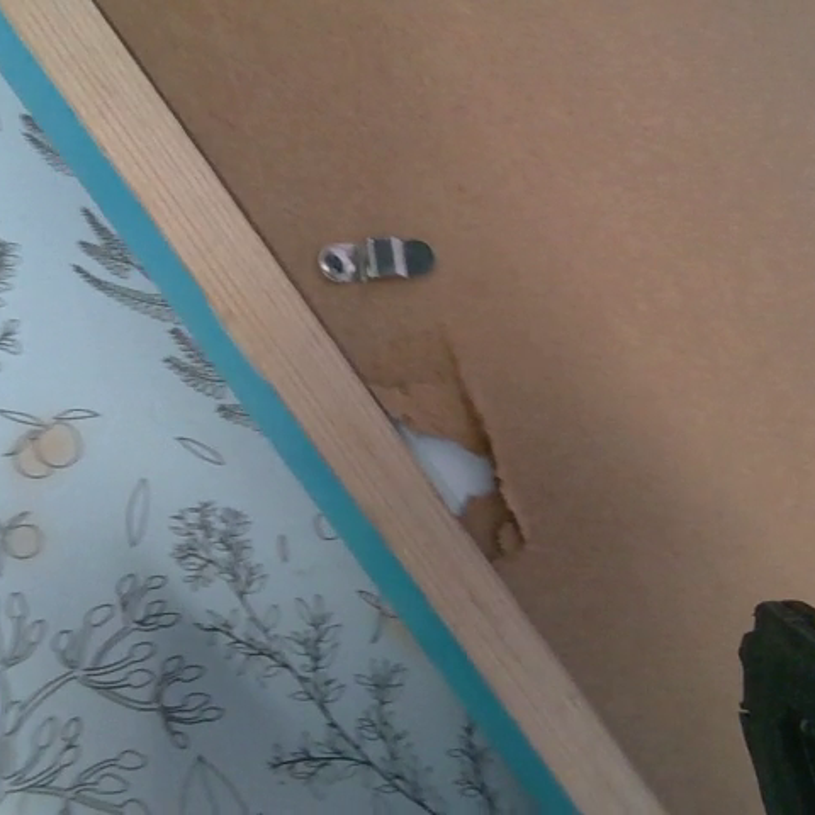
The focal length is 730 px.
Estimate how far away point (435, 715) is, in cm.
16.3
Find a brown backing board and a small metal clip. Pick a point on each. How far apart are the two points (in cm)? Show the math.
Brown backing board: pixel (715, 185), depth: about 20.5 cm
Small metal clip: pixel (379, 258), depth: about 17.3 cm
Gap across the image: about 10.2 cm
Depth gap = 20.5 - 17.3 = 3.2 cm
Distance = sqrt(gap across the image^2 + depth gap^2) = sqrt(10.2^2 + 3.2^2) = 10.7 cm
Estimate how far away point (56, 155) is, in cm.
16.3
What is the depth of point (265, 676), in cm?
15.4
